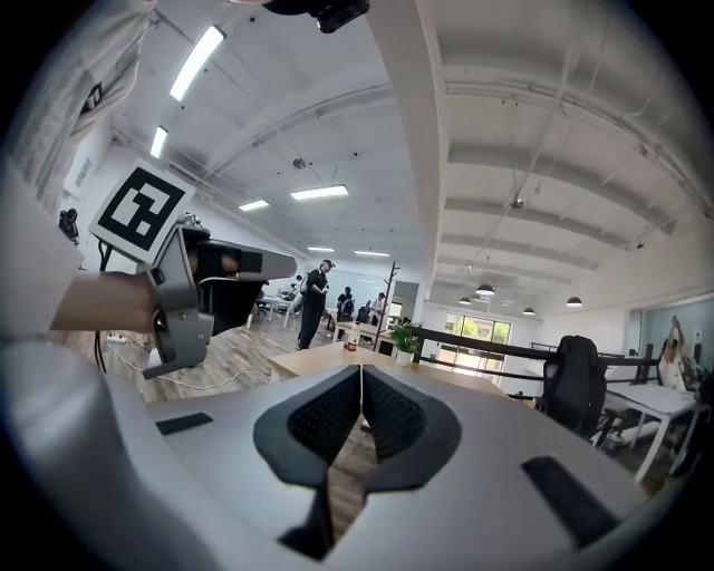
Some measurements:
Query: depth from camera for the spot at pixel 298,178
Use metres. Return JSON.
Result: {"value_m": 3.70}
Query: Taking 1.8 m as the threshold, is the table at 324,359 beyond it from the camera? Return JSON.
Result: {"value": false}
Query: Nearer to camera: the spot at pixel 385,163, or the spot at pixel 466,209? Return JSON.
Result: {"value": "spot at pixel 385,163"}
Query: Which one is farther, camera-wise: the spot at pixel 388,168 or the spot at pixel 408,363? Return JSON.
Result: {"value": "spot at pixel 388,168"}
